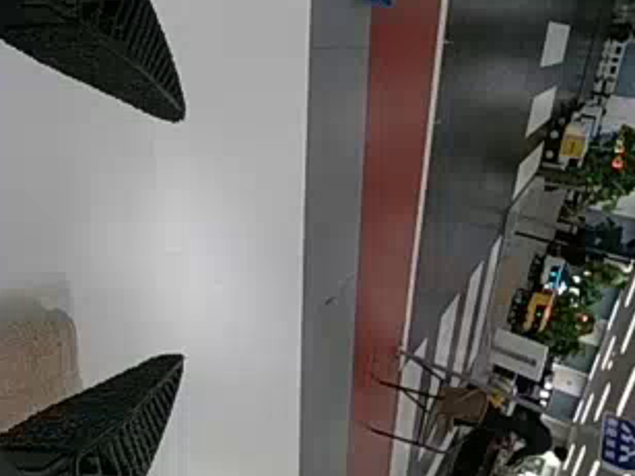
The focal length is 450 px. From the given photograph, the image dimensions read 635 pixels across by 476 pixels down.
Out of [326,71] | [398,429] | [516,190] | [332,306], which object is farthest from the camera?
[516,190]

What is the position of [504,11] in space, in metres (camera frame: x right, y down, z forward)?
(1.640, -1.998, 3.753)

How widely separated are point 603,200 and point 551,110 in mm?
1974

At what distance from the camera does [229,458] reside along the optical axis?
52.9 cm

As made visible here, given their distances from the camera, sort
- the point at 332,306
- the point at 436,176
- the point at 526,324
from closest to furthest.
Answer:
the point at 332,306 → the point at 436,176 → the point at 526,324

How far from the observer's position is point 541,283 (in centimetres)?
1009.3

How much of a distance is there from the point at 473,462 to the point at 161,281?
32.262ft

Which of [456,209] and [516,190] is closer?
[456,209]

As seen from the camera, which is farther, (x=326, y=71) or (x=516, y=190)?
(x=516, y=190)

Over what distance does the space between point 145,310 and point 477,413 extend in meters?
3.816

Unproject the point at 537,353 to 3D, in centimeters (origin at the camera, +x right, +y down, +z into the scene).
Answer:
(378.1, 199.4, 732.4)

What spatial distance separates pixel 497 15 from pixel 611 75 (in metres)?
11.715

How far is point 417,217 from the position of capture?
325.7cm

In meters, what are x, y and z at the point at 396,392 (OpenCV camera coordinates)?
(0.730, 1.413, 4.019)

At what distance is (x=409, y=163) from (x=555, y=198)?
749.5 cm

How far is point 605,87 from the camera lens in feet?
41.361

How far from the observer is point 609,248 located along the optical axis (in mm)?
5776

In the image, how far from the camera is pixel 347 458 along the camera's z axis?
131.39 inches

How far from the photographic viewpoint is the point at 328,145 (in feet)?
6.601

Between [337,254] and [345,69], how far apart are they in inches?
36.24

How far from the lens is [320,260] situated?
7.318 ft

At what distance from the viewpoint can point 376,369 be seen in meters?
3.379

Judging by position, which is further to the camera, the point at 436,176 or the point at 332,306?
the point at 436,176
